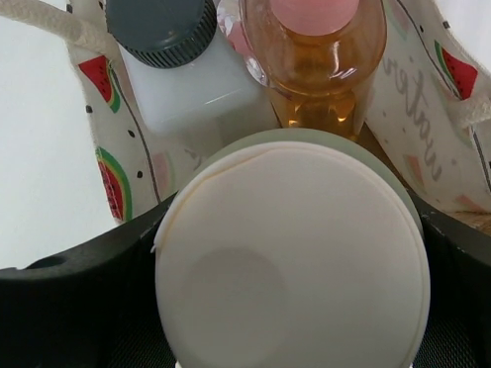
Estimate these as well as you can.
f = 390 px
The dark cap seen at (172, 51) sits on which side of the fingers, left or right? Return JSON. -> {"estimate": "left"}
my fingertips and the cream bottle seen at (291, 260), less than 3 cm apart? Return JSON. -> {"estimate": false}
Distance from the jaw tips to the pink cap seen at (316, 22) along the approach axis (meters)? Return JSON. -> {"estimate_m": 0.015}
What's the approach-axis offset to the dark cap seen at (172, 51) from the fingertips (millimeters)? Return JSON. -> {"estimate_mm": 24}
